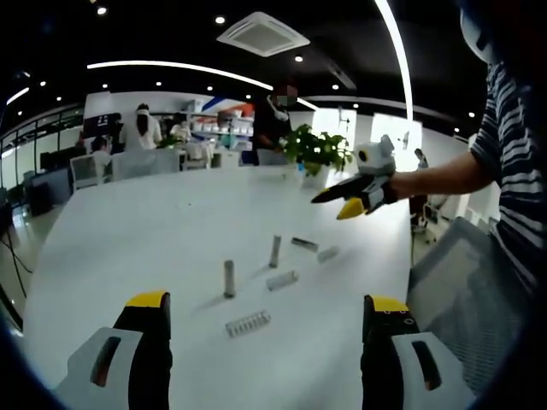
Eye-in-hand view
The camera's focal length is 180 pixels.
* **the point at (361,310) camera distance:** 21.1cm.
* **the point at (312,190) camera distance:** 87.4cm.
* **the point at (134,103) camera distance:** 312.8cm.
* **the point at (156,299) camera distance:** 7.3cm.
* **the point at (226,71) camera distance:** 348.7cm.
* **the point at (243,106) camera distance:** 479.1cm.
